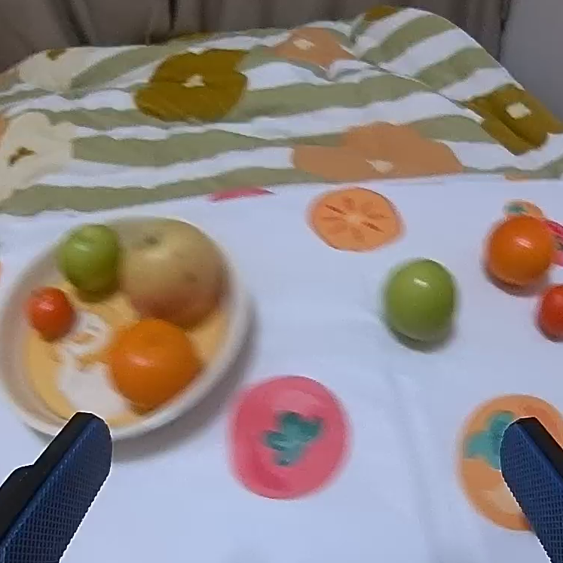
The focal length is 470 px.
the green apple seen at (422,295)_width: 48 mm
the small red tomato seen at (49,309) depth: 300 mm
